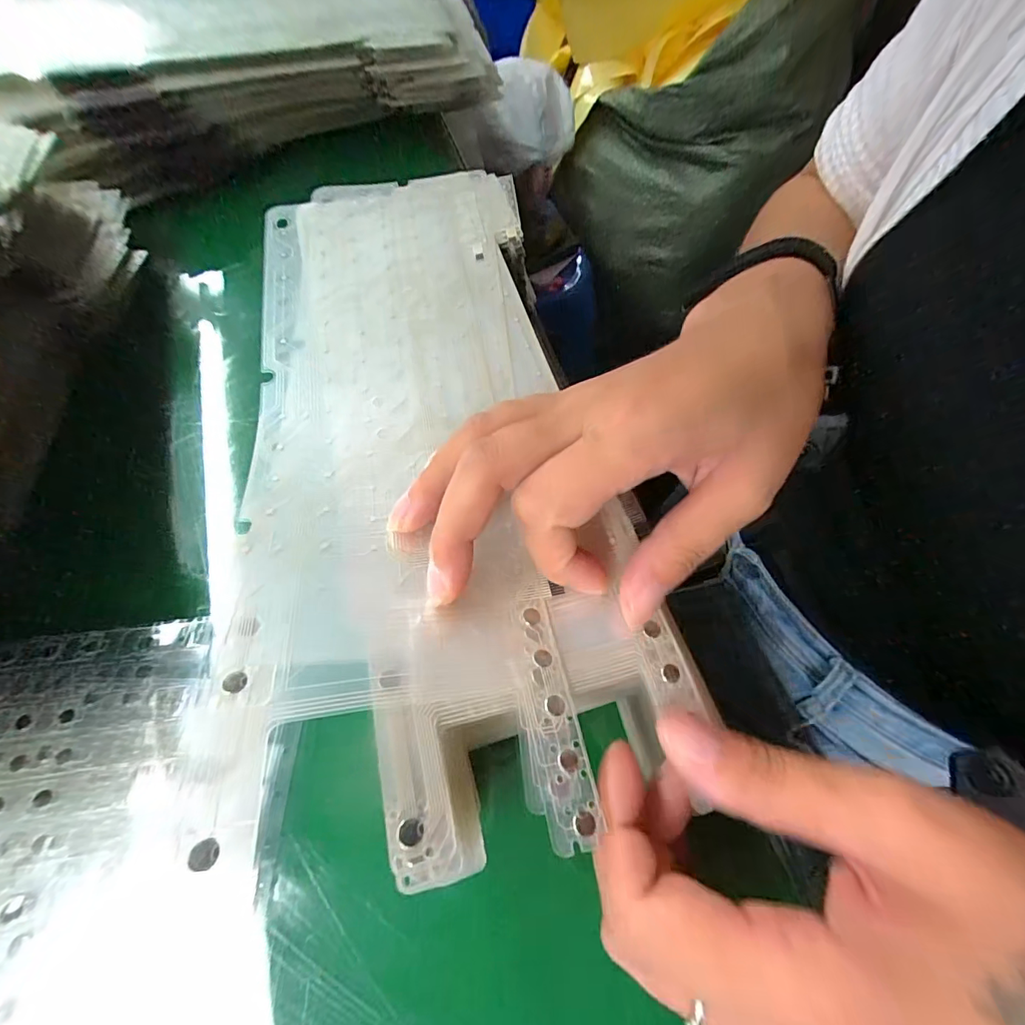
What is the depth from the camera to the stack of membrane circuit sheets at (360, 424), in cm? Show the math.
Edge pixels: (315, 199), (571, 859)
Physical span across the view ≈ 29.4 cm
Apparent span = √((571 - 315)² + (859 - 199)²) = 708 px
Focal length ≈ 450 px
Depth = focal length · physical span / apparent span = 450 · 29.4 / 708 = 18.7 cm
